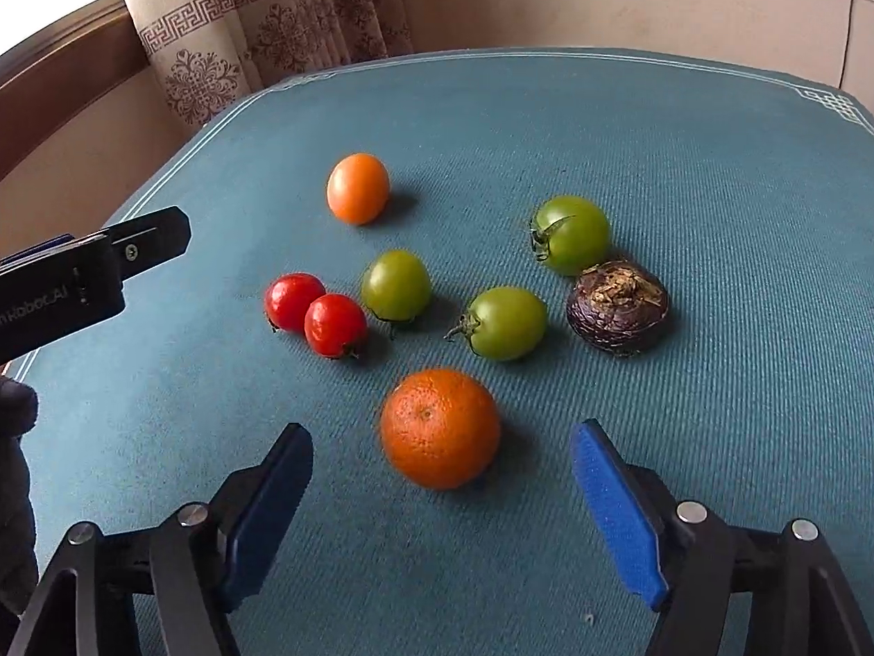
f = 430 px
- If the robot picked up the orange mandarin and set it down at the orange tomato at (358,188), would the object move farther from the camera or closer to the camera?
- Farther.
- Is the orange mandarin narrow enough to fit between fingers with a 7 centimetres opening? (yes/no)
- Yes.
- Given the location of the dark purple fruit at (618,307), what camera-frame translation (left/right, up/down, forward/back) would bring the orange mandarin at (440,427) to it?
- Right by 6.5 centimetres, up by 3.6 centimetres, forward by 2.4 centimetres.
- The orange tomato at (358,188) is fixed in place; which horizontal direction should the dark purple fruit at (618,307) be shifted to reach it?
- Left.
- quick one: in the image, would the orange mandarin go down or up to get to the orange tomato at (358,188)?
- Up.
